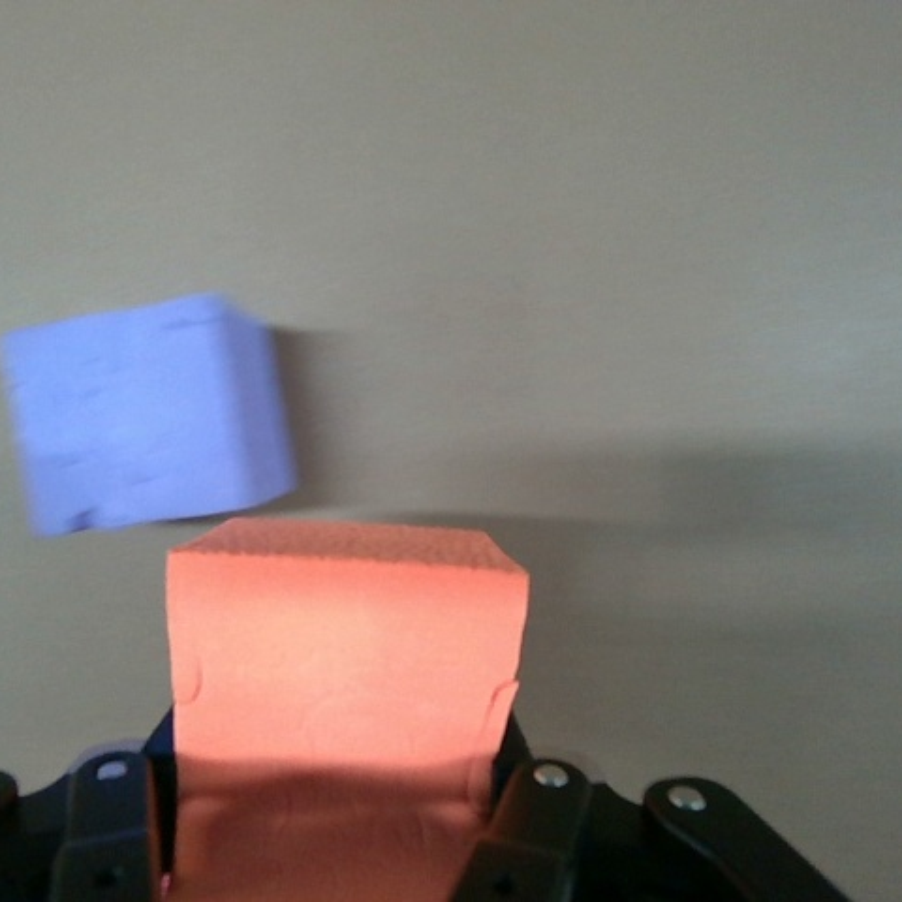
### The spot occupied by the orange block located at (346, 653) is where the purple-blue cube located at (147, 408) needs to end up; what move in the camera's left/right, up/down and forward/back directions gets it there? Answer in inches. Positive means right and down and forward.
(2.3, 1.8, -2.9)

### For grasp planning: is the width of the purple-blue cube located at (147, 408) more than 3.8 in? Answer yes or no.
no

